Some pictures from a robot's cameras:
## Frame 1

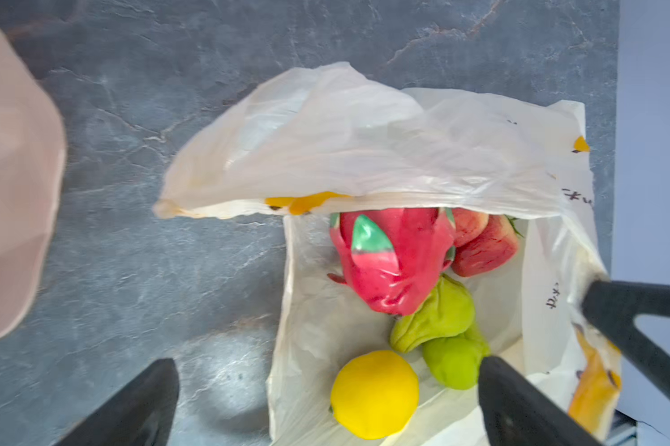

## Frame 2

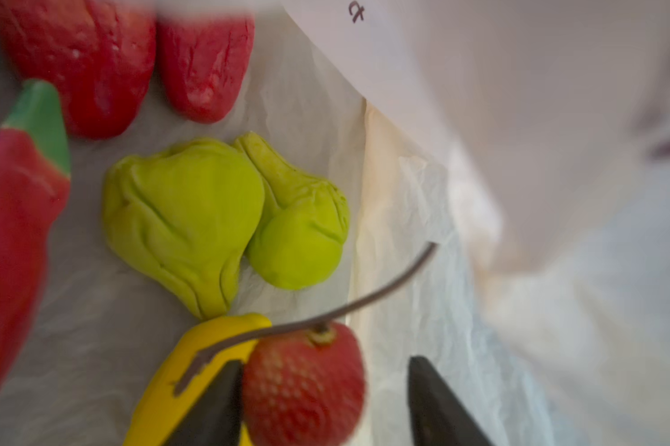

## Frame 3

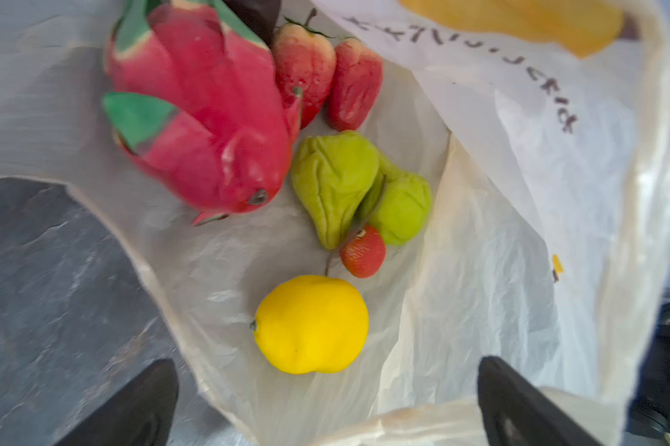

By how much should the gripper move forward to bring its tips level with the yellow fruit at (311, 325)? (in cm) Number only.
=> 8.5
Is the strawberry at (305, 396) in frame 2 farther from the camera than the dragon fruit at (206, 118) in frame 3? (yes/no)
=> no
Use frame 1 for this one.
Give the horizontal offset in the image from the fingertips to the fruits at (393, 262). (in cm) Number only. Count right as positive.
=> +5.1
